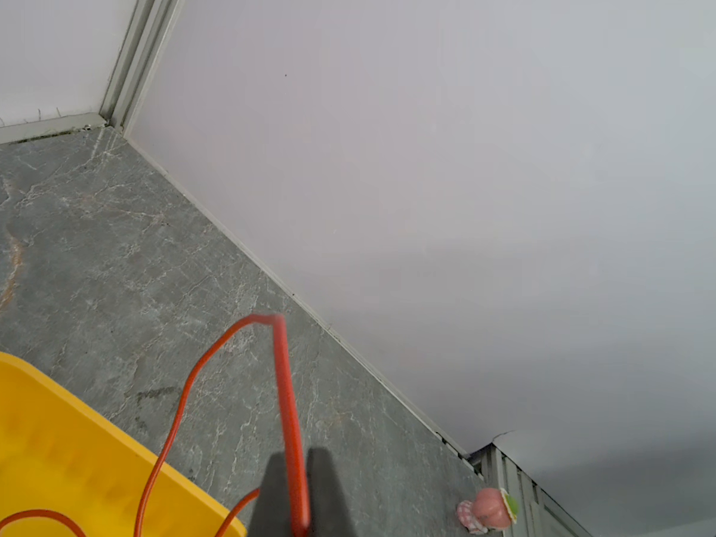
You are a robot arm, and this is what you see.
From this vantage point, how far off is the point at <323, 115>?
[A] 0.84 m
[B] 2.44 m
[C] 1.44 m
[D] 0.50 m
D
Quick one: depth of the point at <438, 256>?
[A] 1.99 m
[B] 0.54 m
[C] 1.29 m
[D] 0.84 m
B
Give the depth of the point at <662, 397> relative to the camera.
[A] 0.57 m
[B] 1.22 m
A
What distance is the point at <670, 2> from the camera at?
[A] 1.38 m
[B] 0.75 m
[C] 2.54 m
[D] 0.40 m
D
